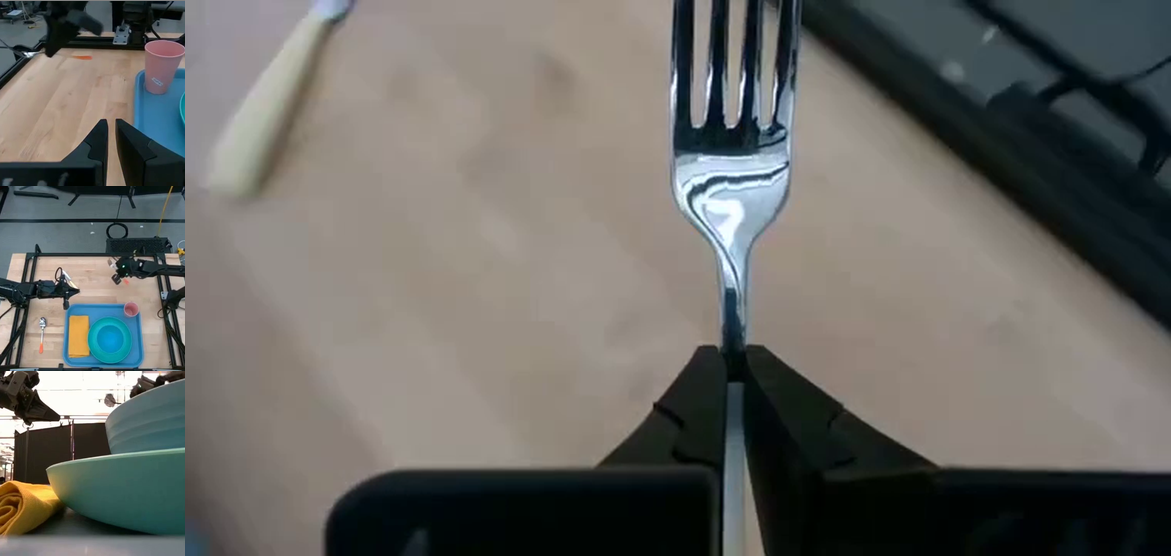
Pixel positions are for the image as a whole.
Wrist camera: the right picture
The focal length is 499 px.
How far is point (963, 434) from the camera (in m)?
0.21
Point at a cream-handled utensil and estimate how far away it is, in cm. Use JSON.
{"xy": [260, 114], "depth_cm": 25.9}
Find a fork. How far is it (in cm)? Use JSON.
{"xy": [728, 139], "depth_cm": 10.0}
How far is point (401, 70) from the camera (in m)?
0.27
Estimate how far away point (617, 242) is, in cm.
24.0
